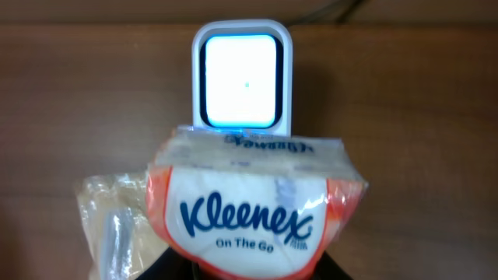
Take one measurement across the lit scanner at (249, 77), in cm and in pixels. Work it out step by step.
Physical size ≈ 8.9 cm
Edge pixels: (192, 77), (292, 77)
Apparent size = 292 − 192 = 100 px
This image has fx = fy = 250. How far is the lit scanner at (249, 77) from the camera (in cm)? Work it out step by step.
Distance = focal length × physical size / apparent size = 250 × 8.9 / 100 = 22.2 cm
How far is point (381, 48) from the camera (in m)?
0.295
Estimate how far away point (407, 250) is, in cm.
24.5
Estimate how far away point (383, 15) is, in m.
0.291
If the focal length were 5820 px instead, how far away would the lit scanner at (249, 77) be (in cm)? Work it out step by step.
Distance = focal length × physical size / apparent size = 5820 × 8.9 / 100 = 518.0 cm
